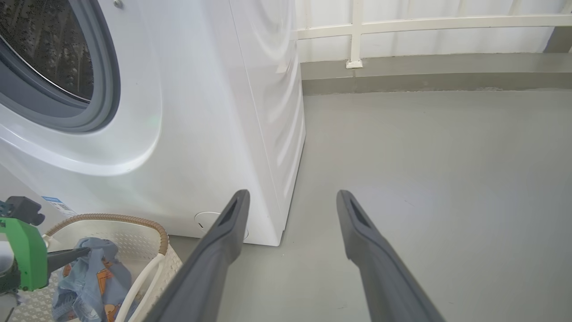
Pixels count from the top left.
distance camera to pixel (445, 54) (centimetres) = 91.9
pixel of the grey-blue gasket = (107, 76)
